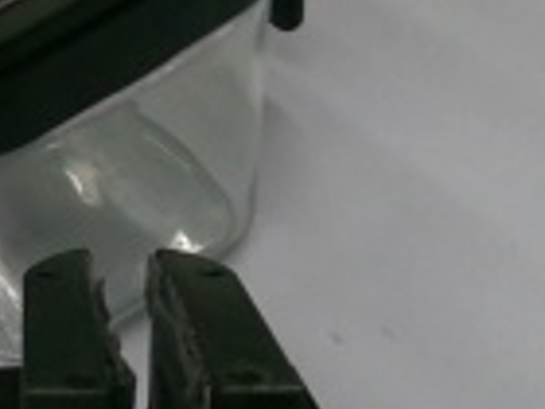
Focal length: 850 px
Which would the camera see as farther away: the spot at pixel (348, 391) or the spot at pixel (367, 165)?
the spot at pixel (367, 165)
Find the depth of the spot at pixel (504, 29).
244 mm
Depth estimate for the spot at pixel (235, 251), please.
193 mm
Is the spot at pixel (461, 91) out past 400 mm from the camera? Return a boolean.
false
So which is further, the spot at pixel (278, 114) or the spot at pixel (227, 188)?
the spot at pixel (278, 114)
